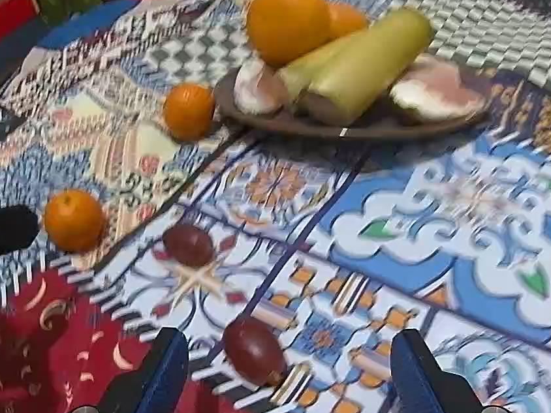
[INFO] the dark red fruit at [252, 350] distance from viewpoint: 0.141 m
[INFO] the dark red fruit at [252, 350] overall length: 0.029 m
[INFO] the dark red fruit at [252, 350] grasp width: 0.019 m
